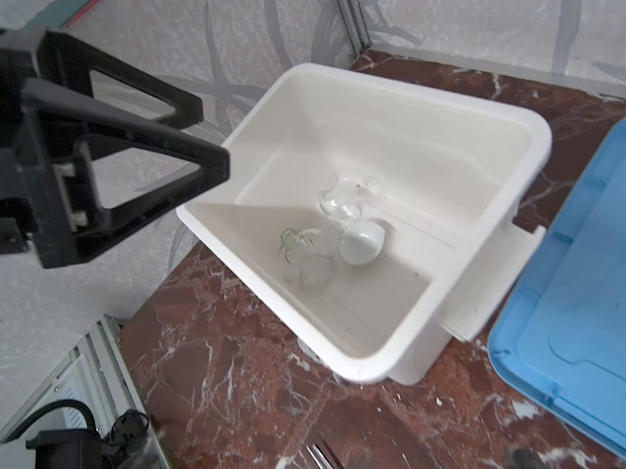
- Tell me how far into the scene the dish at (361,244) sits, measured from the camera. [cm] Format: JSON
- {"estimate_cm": 48}
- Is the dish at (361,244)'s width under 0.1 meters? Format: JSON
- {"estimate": true}
